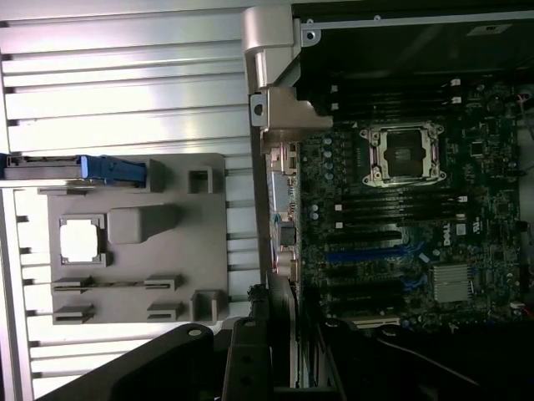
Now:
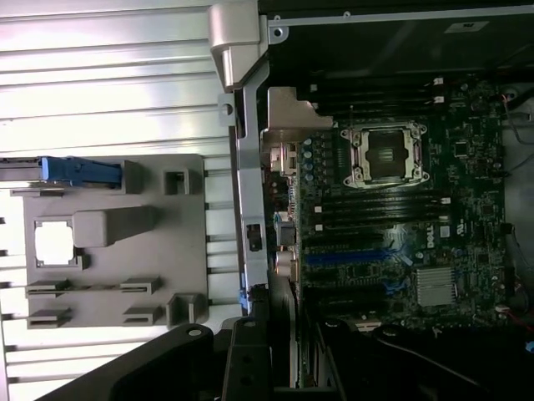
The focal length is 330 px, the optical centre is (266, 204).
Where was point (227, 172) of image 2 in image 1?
[248, 171]
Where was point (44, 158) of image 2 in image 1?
[83, 157]
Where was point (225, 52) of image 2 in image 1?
[259, 54]
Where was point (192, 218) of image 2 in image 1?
[213, 216]
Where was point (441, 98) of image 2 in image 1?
[459, 99]
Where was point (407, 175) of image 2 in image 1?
[424, 174]
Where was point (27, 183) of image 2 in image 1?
[65, 181]
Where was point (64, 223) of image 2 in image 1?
[88, 221]
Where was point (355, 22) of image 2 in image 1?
[384, 26]
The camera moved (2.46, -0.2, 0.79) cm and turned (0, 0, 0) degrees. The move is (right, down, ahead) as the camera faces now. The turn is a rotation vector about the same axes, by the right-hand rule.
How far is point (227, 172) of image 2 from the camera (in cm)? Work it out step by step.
Same point in image 1: (248, 171)
Lens distortion: small
With the camera's turn undone = (248, 171) rotated by (0, 0, 0) degrees = (248, 171)
Shift in x = 248 - 227 = 21 px
Pixels from centre = 248 - 266 = -18 px
Depth = (focal length × move right - pixels from centre × move ahead) / shift = (330 × 2.46 - (-18) × 0.79) / 21 = (811.8 - (-14.22)) / 21 = 826.02 / 21 = 39.3 cm
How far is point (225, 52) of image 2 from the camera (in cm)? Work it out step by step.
Same point in image 1: (259, 54)
Lens distortion: small
With the camera's turn undone = (259, 54) rotated by (0, 0, 0) degrees = (259, 54)
Shift in x = 259 - 225 = 34 px
Pixels from centre = 259 - 266 = -7 px
Depth = (focal length × move right - pixels from centre × move ahead) / shift = (330 × 2.46 - (-7) × 0.79) / 34 = (811.8 - (-5.53)) / 34 = 817.33 / 34 = 24.0 cm
